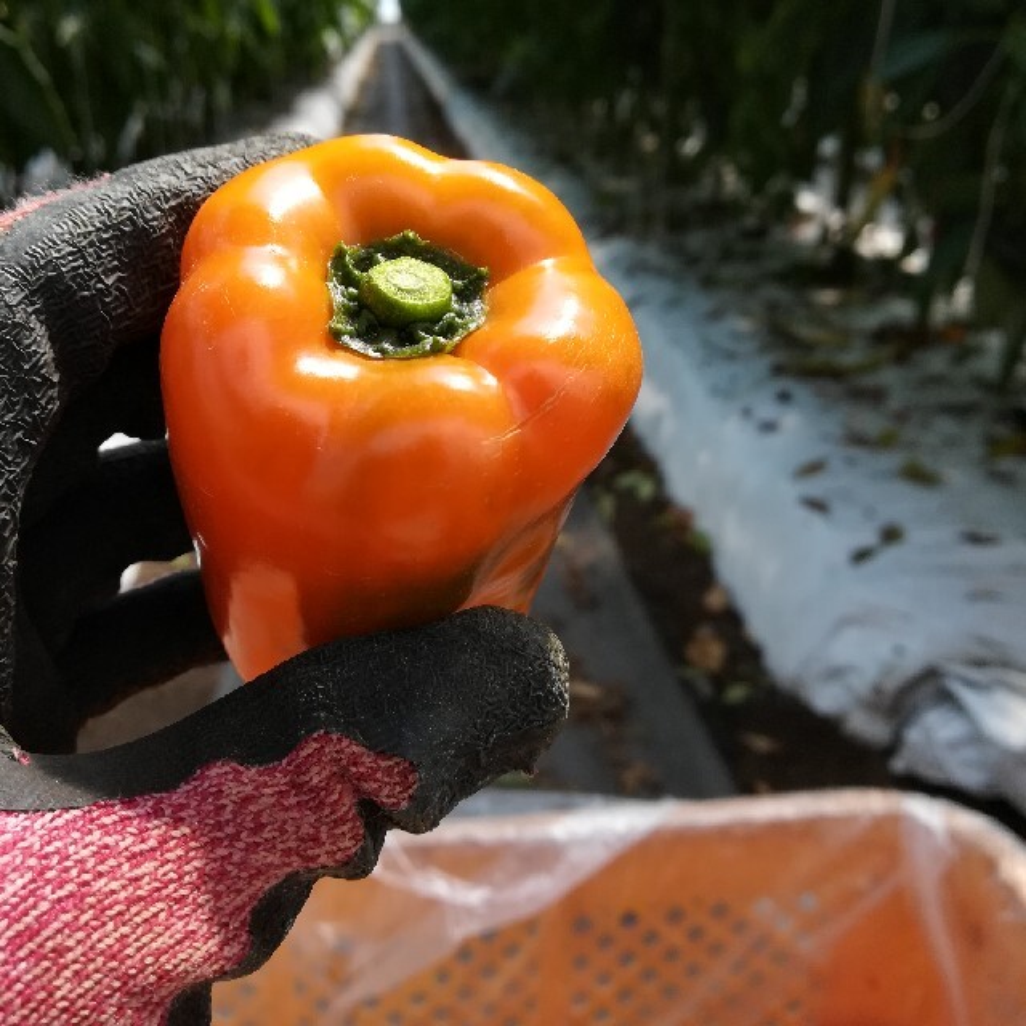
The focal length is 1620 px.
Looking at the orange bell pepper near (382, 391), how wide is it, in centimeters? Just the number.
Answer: 7.5
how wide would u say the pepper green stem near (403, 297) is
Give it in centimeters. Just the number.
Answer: 2.6
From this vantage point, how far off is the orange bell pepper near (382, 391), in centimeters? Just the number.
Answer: 26.4
